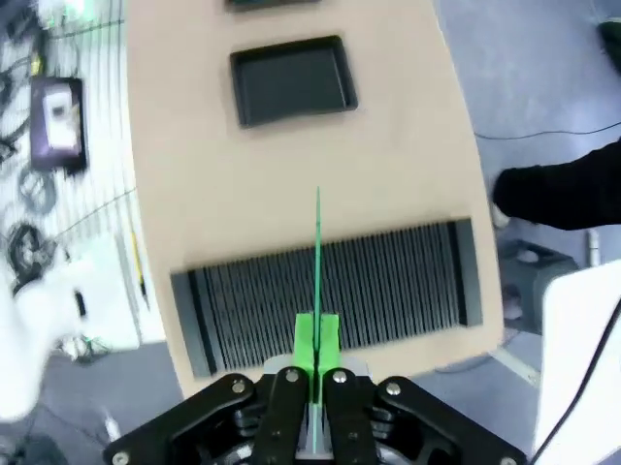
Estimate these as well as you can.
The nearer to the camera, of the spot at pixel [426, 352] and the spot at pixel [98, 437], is the spot at pixel [426, 352].
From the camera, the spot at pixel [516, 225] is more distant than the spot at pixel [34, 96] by 92.4 cm.
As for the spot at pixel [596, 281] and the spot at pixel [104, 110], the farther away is the spot at pixel [104, 110].
